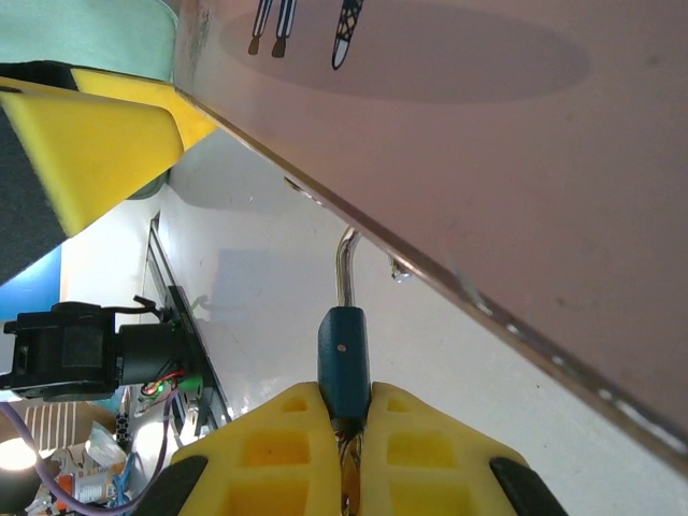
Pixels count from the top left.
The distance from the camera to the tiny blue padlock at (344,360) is 0.085 meters.
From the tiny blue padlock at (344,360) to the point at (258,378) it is 0.236 meters.
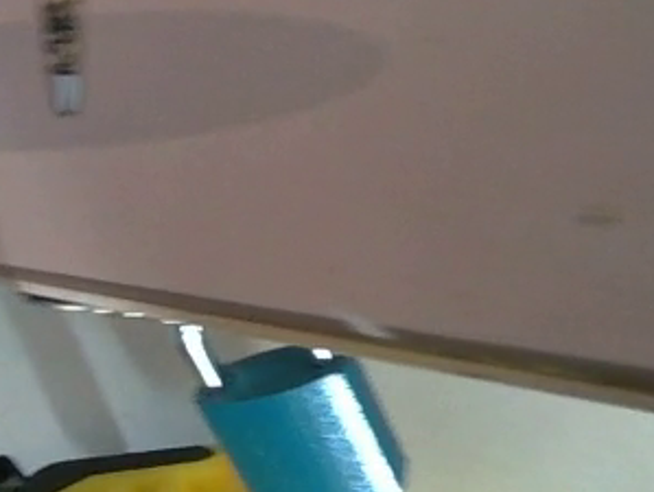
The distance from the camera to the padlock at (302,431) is 0.124 meters.
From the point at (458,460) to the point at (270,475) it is 0.048 meters.
